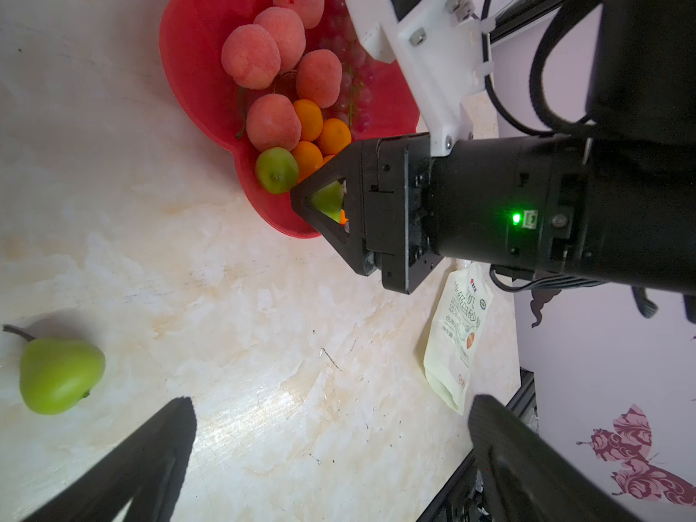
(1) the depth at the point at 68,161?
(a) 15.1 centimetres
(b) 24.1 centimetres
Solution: (a) 15.1 centimetres
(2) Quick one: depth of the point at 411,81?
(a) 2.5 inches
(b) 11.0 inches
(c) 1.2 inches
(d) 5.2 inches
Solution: (d) 5.2 inches
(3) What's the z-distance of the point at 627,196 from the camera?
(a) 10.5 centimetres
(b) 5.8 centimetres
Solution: (a) 10.5 centimetres
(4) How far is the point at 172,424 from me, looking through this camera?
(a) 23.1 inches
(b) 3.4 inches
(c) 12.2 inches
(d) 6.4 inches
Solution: (b) 3.4 inches
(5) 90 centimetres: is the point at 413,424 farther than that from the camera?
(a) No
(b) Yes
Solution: (a) No
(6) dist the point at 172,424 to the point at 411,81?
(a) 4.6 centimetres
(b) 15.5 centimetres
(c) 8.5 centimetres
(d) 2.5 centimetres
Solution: (b) 15.5 centimetres
